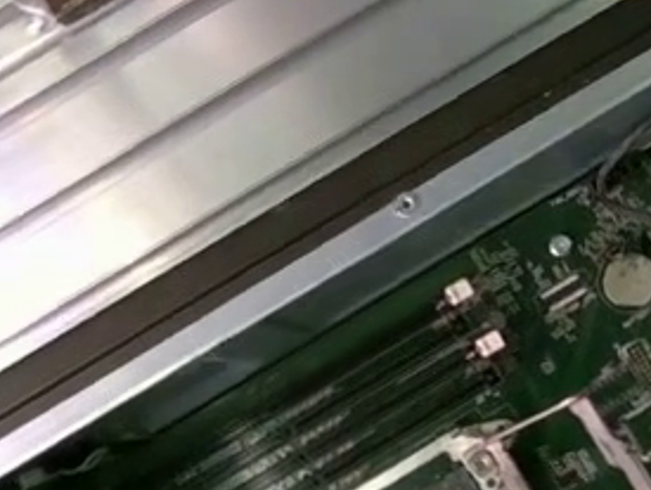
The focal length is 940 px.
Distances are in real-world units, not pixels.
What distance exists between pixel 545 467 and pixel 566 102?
173 mm

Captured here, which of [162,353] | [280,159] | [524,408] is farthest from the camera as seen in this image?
[280,159]

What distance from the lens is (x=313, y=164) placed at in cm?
37.2

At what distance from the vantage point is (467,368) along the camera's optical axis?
1.074 ft

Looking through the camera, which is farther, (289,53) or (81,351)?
(289,53)

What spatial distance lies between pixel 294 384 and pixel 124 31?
0.16 metres

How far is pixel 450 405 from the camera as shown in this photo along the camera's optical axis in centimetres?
32.6

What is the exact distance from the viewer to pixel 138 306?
19.7cm

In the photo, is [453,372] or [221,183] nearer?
[453,372]

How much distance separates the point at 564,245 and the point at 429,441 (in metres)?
0.09

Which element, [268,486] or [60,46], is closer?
[268,486]

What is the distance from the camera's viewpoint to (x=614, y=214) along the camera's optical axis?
32.8 centimetres

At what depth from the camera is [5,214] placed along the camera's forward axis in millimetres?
394

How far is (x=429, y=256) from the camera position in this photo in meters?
0.33

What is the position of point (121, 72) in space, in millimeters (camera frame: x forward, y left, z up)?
(393, 80, 69)

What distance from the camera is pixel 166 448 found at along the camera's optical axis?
1.133 ft

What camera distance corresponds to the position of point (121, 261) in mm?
383

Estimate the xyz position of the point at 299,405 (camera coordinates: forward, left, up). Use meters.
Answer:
(0.338, 0.009, -0.058)

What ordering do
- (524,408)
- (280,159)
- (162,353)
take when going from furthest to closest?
(280,159) → (524,408) → (162,353)

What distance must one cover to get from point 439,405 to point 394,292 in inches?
1.71

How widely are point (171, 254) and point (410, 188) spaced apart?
20.2 cm

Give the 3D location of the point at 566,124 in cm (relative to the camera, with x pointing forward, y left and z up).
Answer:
(18.8, -4.9, 2.5)

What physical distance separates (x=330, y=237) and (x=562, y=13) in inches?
8.32
